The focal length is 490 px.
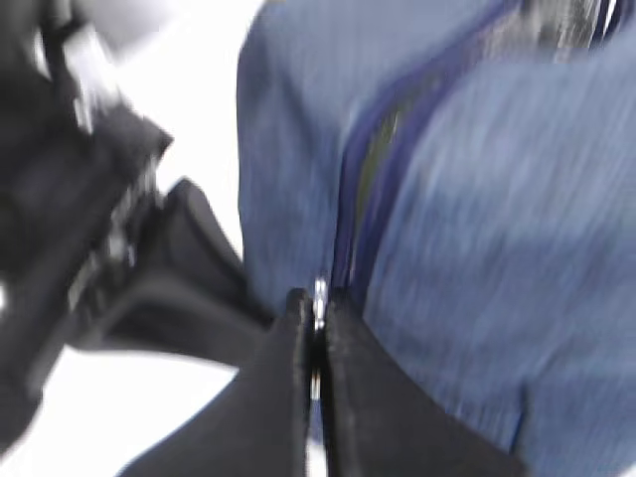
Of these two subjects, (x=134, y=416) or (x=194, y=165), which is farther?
(x=194, y=165)

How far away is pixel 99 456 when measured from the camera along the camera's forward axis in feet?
0.806

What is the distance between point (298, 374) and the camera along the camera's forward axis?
81mm

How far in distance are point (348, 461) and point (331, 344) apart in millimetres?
33

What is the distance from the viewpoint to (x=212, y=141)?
0.556m

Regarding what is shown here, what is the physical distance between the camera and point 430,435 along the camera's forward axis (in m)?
0.064

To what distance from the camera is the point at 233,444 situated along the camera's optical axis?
0.202ft

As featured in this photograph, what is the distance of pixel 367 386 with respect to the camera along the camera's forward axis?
0.077 metres

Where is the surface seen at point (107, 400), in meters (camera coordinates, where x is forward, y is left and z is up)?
(0.274, 0.118, -0.101)

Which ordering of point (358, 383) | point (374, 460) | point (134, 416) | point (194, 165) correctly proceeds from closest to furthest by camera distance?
point (374, 460) < point (358, 383) < point (134, 416) < point (194, 165)

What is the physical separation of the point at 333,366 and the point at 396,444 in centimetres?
2.4

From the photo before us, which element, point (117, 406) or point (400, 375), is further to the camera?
point (117, 406)

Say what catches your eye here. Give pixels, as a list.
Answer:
- partly parted zipper [363,169]

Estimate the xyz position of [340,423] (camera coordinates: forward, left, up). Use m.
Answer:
(0.067, -0.003, -0.028)

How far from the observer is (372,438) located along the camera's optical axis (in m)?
0.063

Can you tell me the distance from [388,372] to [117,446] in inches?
8.70

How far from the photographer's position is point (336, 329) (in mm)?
96

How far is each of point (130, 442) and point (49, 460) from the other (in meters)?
0.043
